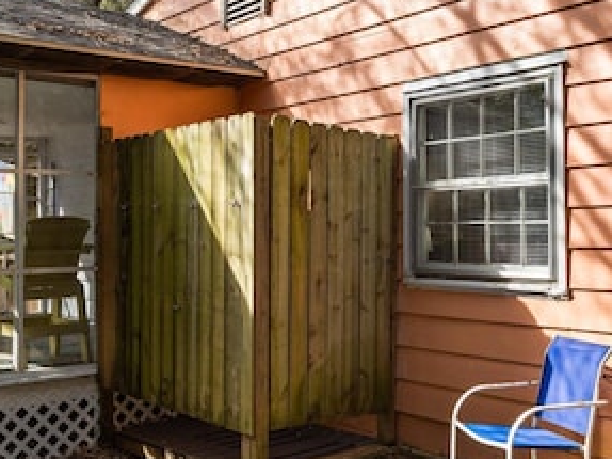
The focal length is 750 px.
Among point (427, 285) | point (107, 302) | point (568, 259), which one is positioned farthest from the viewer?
point (107, 302)

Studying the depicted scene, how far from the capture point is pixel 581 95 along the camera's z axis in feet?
12.9

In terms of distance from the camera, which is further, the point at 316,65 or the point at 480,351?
the point at 316,65

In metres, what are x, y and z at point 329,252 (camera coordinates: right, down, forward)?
(0.15, 0.14, 4.60)

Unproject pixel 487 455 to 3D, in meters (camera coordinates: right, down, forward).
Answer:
(1.08, 1.34, 4.47)

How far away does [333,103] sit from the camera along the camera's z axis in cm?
558

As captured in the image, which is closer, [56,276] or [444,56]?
[444,56]

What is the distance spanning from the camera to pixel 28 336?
17.8 feet

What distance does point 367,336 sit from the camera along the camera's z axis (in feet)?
15.8

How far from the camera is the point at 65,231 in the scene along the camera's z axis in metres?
5.52

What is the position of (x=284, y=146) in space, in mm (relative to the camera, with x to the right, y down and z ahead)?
(-121, -483, 4318)

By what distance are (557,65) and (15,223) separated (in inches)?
151

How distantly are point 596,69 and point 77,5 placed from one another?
16.5 feet

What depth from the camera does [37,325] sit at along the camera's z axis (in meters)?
5.44

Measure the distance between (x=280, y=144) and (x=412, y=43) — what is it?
1.28 metres

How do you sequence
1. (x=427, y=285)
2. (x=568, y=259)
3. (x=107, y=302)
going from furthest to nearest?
1. (x=107, y=302)
2. (x=427, y=285)
3. (x=568, y=259)

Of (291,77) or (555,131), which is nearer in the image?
(555,131)

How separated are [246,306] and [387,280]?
3.72ft

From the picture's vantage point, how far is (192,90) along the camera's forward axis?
6.24 meters

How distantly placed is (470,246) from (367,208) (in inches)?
27.4

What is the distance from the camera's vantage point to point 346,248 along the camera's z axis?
15.4 ft

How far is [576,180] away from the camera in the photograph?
13.0 feet

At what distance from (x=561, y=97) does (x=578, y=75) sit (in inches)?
5.6
